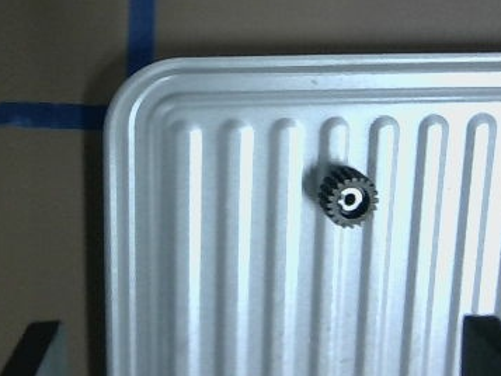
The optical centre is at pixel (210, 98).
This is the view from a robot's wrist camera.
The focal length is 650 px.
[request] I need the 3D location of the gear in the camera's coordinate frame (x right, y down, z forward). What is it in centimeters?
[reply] 5.7, 4.0, 26.5
